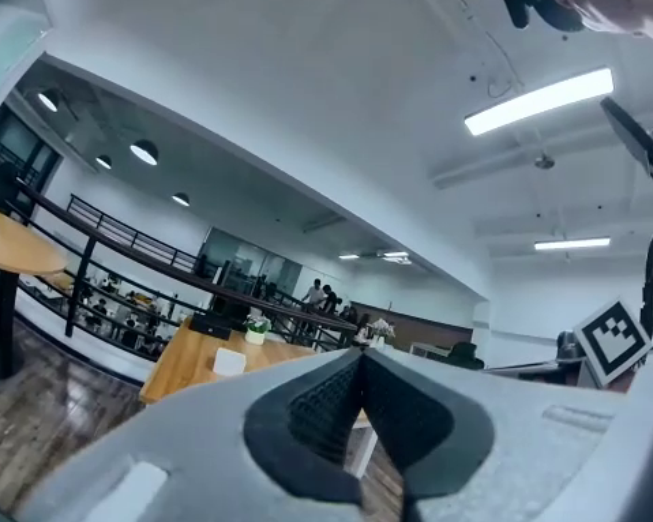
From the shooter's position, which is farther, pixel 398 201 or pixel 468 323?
pixel 468 323

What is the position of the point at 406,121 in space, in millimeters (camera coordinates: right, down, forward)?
(1040, -1919, 2325)

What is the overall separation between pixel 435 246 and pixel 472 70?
244.2cm

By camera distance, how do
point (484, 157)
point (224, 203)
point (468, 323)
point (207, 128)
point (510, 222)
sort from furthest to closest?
point (224, 203)
point (468, 323)
point (510, 222)
point (484, 157)
point (207, 128)

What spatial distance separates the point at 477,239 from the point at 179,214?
840.7 cm

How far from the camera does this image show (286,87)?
6.232 feet

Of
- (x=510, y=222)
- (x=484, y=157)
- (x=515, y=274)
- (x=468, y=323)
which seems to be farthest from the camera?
(x=468, y=323)

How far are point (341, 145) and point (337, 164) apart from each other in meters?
0.276

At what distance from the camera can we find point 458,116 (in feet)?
6.206

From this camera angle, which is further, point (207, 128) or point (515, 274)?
point (515, 274)

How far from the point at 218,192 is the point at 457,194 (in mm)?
6622

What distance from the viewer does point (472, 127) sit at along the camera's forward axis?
127.6 cm

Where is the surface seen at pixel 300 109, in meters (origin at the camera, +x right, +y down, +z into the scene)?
(-0.343, -1.657, 1.980)

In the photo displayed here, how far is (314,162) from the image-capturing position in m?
2.051

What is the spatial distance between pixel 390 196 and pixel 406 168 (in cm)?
64.7

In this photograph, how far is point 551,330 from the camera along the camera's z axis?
258.8 cm

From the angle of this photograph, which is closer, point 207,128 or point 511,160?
point 207,128

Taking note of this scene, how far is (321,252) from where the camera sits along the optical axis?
7.076m

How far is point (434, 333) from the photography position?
499.6 cm

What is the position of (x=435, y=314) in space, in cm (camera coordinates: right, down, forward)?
(292.9, 150.7, 505.1)

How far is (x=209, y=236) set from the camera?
6503 millimetres

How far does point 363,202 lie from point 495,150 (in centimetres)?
205.9

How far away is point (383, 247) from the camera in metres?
6.287
